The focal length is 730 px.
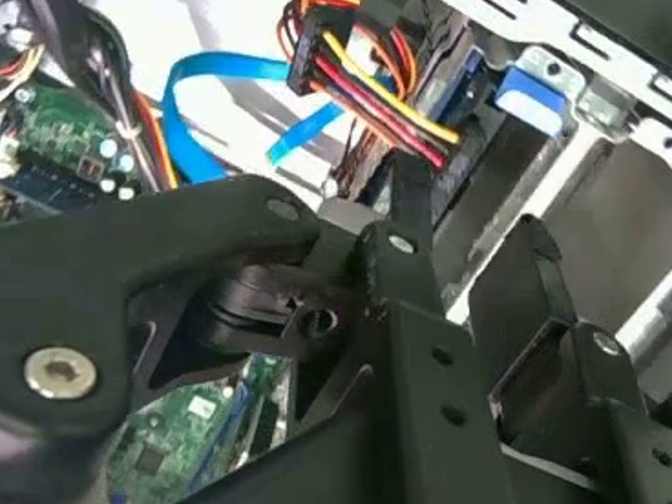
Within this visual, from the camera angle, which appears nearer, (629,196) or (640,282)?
(640,282)

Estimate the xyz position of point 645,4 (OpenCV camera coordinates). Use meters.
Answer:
(0.066, -0.053, 0.149)

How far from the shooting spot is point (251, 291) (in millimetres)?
110

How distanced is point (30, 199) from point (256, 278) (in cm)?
26.3

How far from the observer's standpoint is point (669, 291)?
0.186 m

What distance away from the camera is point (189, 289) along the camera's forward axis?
0.099 metres

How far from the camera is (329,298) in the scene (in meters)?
0.114

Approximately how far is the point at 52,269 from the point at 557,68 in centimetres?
13.2

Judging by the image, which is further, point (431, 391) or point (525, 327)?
point (525, 327)

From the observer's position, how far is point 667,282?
0.606ft

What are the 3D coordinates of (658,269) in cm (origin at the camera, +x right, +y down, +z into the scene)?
(9.1, 0.5, 19.5)

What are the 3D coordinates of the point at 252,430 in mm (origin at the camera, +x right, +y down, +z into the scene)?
(-40, 87, 358)

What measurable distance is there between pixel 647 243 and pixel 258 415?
215mm

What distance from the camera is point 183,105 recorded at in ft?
1.165

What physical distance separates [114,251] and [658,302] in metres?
0.150

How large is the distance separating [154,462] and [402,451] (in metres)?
0.399

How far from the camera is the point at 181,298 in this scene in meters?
0.099

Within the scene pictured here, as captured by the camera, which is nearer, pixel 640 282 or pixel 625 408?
pixel 625 408

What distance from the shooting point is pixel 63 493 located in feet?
0.234

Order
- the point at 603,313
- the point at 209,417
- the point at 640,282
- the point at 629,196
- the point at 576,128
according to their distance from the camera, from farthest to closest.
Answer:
the point at 209,417 > the point at 629,196 > the point at 603,313 > the point at 640,282 > the point at 576,128

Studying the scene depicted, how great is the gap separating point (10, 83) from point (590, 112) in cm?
26.1

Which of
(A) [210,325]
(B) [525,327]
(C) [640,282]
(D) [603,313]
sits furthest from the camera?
(D) [603,313]

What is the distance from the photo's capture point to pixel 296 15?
19.8 cm
